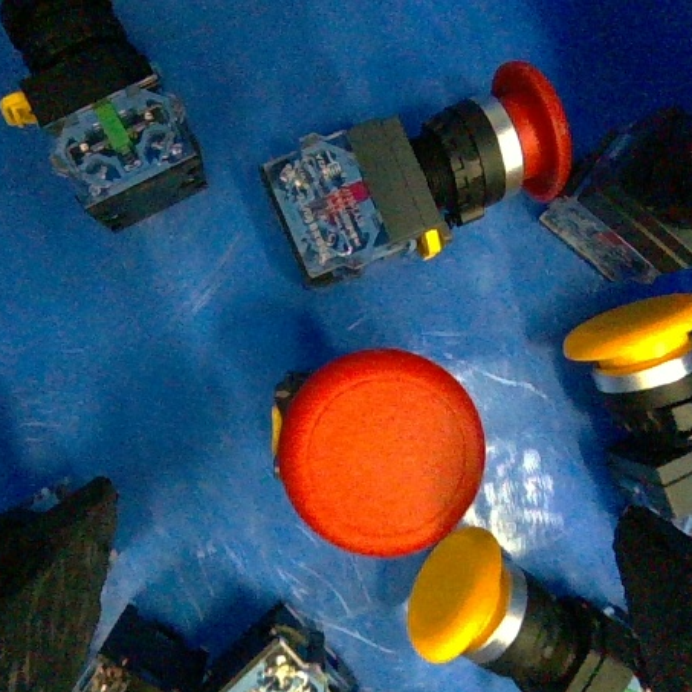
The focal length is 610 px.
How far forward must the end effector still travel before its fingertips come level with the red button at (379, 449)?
8 millimeters.
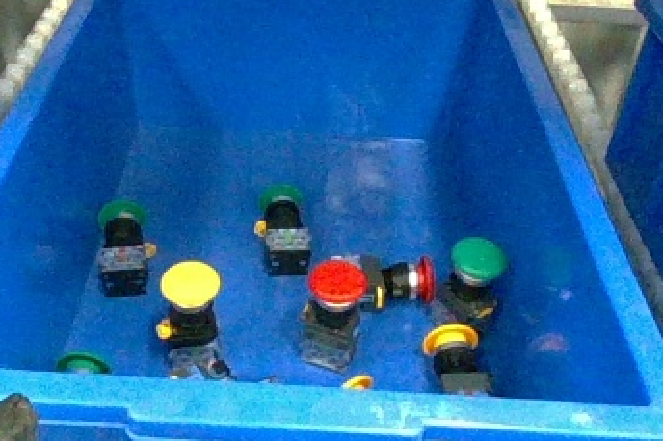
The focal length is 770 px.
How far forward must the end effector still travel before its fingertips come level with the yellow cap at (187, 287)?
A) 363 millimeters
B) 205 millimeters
A)
